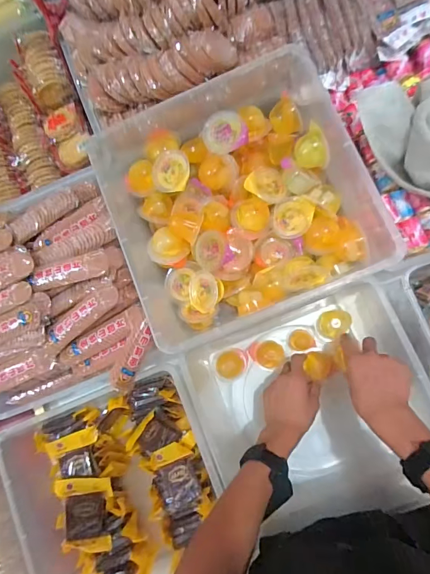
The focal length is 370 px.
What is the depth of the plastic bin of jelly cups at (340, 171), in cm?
48.5
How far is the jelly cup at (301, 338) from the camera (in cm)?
62.1
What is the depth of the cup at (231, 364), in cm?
62.6
